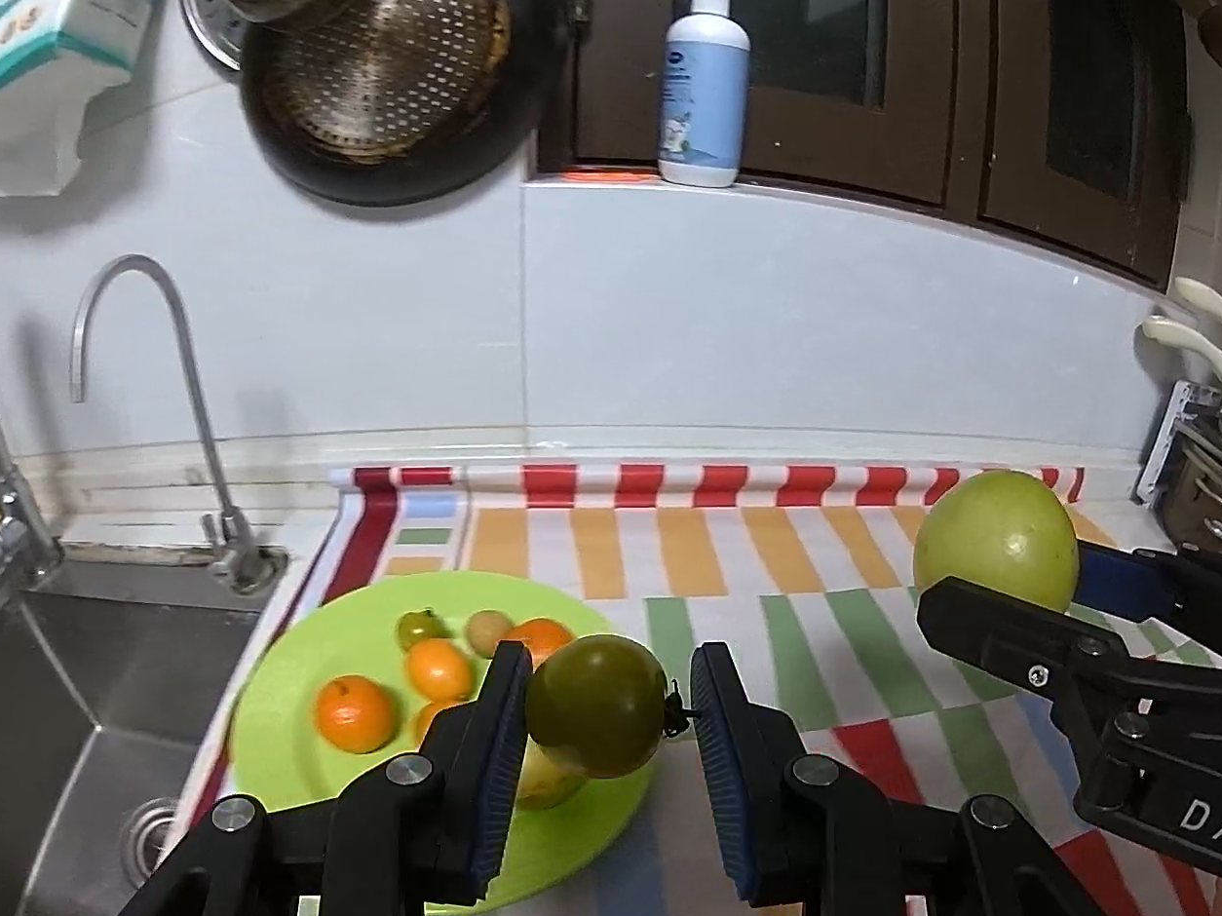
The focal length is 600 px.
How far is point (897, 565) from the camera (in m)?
0.422
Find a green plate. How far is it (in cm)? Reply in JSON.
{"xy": [285, 761], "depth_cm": 24.4}
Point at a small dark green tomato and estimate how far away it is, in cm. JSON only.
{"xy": [598, 699], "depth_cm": 10.0}
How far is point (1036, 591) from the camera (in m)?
0.120
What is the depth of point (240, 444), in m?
0.440
